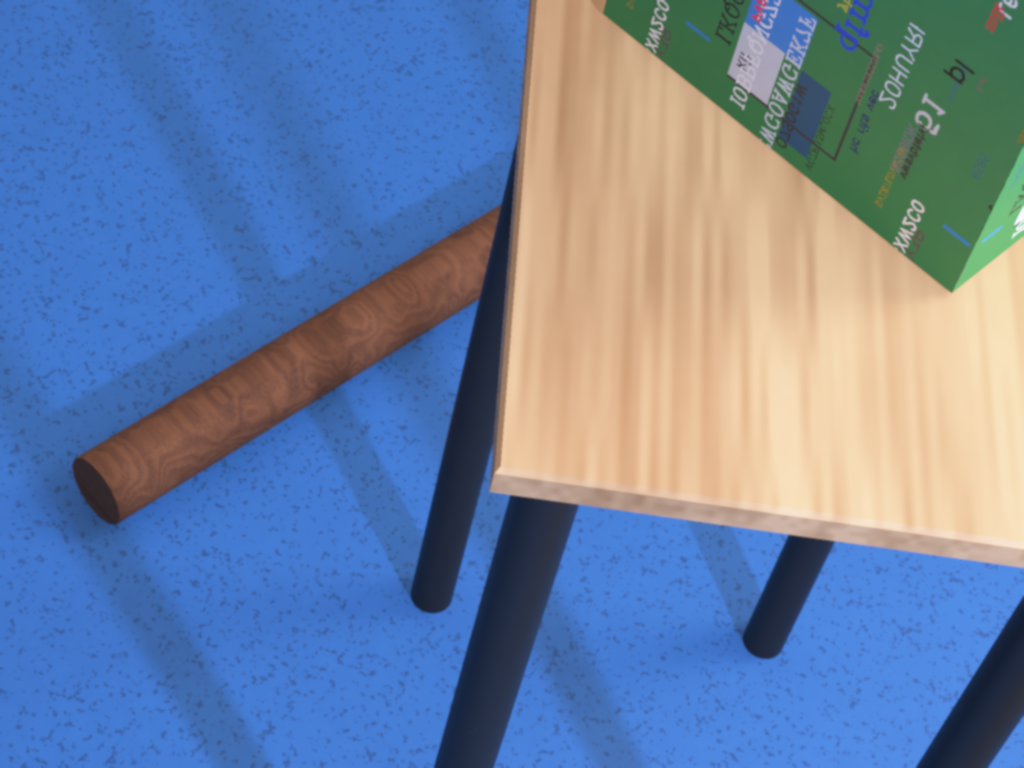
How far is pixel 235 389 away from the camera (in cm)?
75.2

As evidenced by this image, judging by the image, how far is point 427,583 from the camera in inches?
28.71

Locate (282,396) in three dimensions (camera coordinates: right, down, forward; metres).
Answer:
(-0.076, 0.004, 0.759)

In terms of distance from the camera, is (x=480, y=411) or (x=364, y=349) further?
(x=364, y=349)

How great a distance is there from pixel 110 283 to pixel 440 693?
0.635ft

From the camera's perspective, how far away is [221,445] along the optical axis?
748 millimetres

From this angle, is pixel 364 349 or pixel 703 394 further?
pixel 364 349

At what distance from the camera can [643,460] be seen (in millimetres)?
429

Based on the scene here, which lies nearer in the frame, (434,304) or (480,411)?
(480,411)

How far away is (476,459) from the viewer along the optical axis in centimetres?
67.5

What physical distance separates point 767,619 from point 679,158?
0.288 m

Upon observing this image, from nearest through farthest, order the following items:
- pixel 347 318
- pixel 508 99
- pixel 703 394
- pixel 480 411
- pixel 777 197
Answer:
pixel 703 394, pixel 777 197, pixel 480 411, pixel 347 318, pixel 508 99

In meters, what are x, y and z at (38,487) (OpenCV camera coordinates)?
(-0.154, 0.034, 0.747)

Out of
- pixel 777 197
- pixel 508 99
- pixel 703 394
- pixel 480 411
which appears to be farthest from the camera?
pixel 508 99

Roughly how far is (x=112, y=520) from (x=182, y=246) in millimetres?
125

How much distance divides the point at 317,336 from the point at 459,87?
0.524 ft

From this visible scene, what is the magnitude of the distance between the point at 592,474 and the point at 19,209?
0.442 meters

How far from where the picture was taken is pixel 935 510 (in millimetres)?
433

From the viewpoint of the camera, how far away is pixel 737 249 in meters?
0.465

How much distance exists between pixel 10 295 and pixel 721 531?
25.7 centimetres

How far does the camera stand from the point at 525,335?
443 millimetres

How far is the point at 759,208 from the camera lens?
1.552 ft

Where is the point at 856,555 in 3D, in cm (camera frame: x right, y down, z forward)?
(11.7, 5.8, 78.3)
